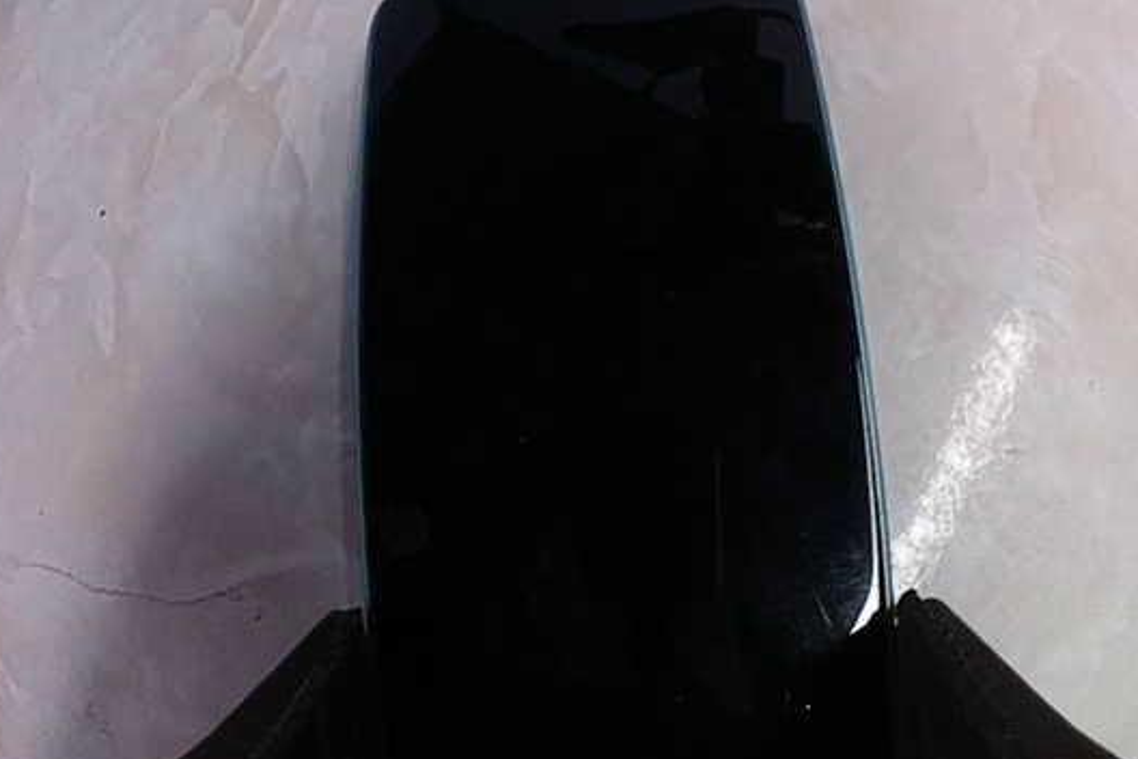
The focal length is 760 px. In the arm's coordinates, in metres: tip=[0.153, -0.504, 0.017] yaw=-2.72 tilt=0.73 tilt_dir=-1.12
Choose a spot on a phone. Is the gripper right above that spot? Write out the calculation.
Phone: at (626, 542)
Where the gripper would land: (634, 651)
Gap right in the image: about -0.001 m
Gap up in the image: about 0.016 m
Image right, in the arm's axes = (cos(yaw), sin(yaw)) = (cos(-2.72), sin(-2.72)) = (-0.912, -0.409)
Image up, in the arm's axes = (-sin(yaw), cos(yaw)) = (0.409, -0.912)
Move = gap right * image right + gap up * image up = -0.001 * (-0.912, -0.409) + 0.016 * (0.409, -0.912) = (0.007, -0.014) m
New position = tip + move = (0.153, -0.504) + (0.007, -0.014) = (0.160, -0.518) m
Distance to move = sqrt(0.007^2 + (-0.014)^2) = 0.016 m
Lined up (within 0.02 m)? 0.016 < 0.02, so yes
